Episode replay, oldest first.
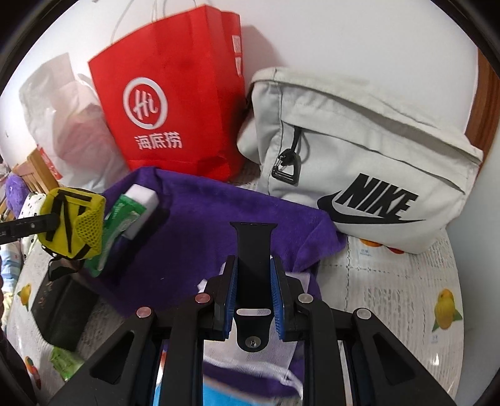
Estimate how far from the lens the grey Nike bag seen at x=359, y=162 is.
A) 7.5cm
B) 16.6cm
B
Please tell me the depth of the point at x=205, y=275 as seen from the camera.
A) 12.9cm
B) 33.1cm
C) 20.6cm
C
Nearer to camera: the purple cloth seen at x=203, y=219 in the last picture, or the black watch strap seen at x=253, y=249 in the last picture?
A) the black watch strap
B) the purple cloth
A
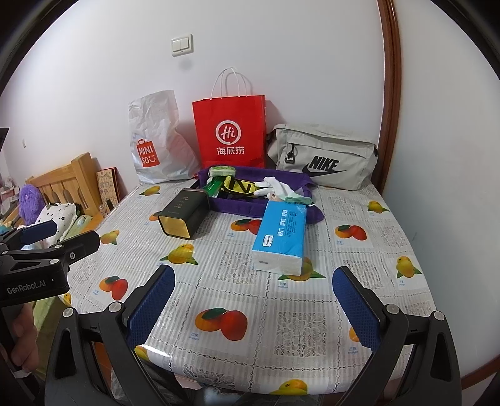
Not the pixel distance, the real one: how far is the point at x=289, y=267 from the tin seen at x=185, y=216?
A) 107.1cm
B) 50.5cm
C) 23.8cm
C
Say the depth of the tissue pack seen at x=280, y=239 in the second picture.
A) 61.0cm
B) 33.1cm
B
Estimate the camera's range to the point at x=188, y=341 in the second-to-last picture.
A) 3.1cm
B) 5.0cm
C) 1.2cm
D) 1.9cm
B
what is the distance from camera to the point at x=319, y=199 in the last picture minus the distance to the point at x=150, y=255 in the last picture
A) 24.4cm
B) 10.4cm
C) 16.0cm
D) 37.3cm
C
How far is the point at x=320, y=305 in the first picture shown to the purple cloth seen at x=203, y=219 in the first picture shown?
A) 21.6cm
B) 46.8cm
A
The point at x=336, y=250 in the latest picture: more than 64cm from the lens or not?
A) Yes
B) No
B
